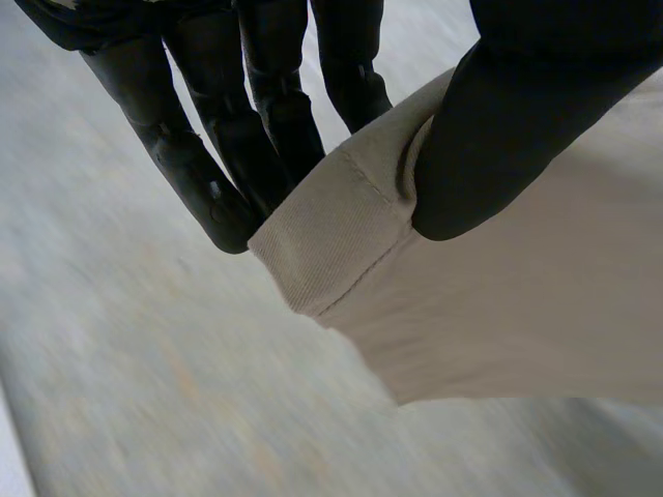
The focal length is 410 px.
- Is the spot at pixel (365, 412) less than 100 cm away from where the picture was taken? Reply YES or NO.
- YES
